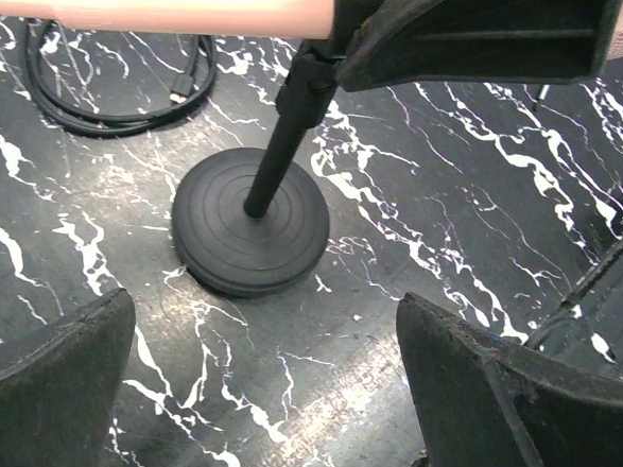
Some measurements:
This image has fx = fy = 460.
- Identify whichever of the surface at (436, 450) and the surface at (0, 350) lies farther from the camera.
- the surface at (436, 450)
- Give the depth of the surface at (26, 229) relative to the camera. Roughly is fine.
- 301 mm
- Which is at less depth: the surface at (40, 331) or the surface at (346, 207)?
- the surface at (40, 331)
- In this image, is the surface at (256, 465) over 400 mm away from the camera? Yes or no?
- no
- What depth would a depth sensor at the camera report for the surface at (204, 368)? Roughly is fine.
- 301 mm
